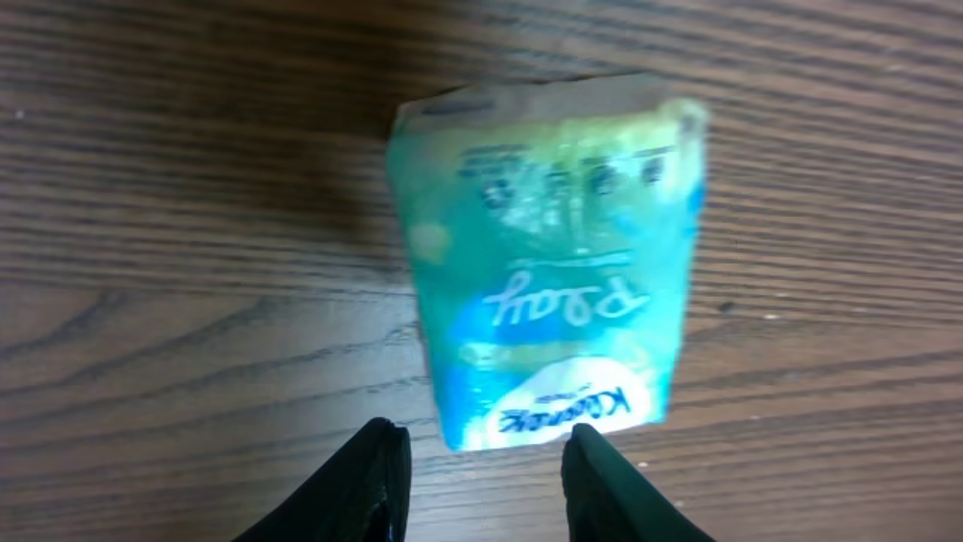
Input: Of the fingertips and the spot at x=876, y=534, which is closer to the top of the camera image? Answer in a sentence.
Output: The fingertips are nearer the top of the camera image than the spot at x=876, y=534.
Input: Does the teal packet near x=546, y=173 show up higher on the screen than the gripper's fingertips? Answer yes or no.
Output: Yes.
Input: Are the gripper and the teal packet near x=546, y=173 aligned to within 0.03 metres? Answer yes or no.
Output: no
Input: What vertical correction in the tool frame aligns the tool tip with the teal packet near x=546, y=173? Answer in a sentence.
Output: In gripper coordinates, the vertical correction needed to align with the teal packet near x=546, y=173 is 2.1 inches up.
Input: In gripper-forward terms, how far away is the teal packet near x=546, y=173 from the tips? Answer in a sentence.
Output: The along-axis distance from the fingertips to the teal packet near x=546, y=173 works out to 0.2 inches.
